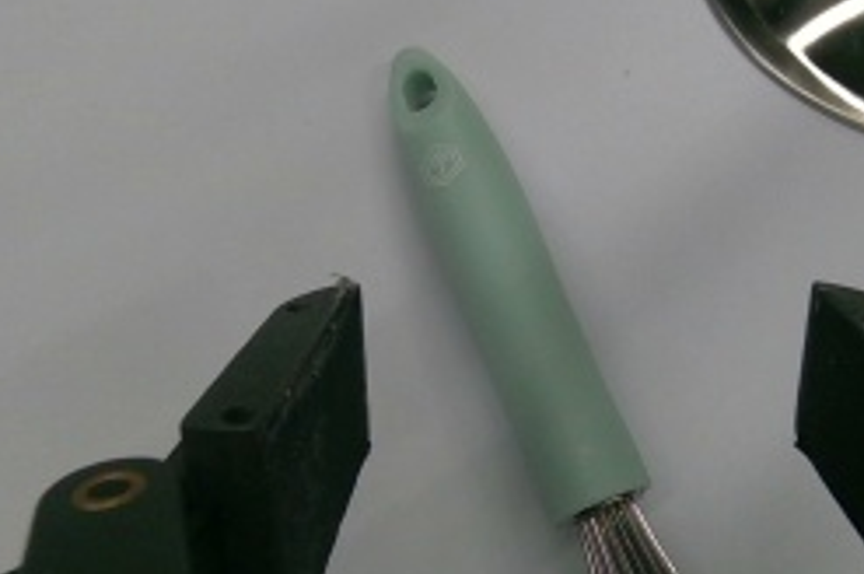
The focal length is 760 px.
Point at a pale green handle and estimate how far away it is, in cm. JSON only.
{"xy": [582, 460], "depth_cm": 14.7}
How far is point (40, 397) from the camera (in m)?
0.18
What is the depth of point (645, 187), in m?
0.20
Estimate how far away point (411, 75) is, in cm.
19.5
